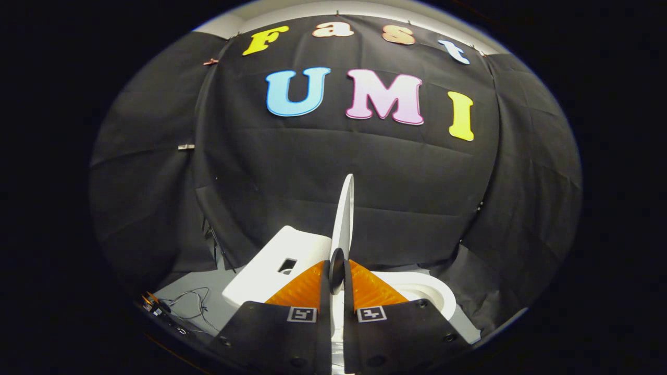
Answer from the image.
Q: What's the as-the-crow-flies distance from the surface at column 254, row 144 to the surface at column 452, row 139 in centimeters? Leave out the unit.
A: 105.5
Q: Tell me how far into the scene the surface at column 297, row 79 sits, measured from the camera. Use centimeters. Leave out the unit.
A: 65.8
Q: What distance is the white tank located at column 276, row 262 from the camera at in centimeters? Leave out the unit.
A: 38.3
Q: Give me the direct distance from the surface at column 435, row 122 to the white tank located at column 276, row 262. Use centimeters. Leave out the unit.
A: 94.6
